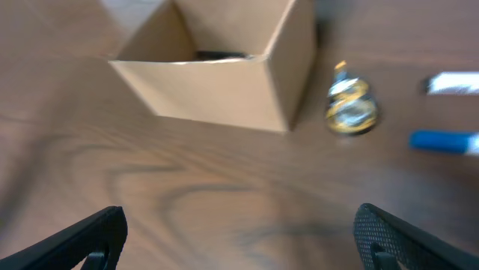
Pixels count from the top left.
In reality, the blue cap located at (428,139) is 1.6 cm wide.
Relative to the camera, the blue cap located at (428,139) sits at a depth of 19.4 cm.
